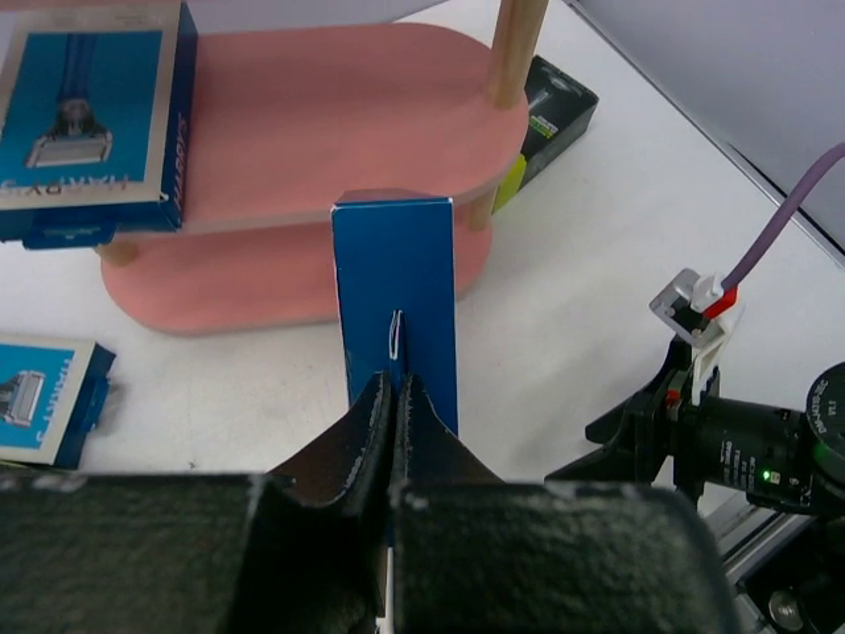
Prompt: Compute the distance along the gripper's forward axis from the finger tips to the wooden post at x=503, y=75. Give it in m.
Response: The wooden post at x=503, y=75: 0.288 meters.

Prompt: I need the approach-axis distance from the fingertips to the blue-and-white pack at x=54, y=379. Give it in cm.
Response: Still 16.3 centimeters.

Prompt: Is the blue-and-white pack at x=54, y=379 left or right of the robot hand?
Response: Confirmed: left.

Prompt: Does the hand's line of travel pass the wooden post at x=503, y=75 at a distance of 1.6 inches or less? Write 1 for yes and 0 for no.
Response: 0

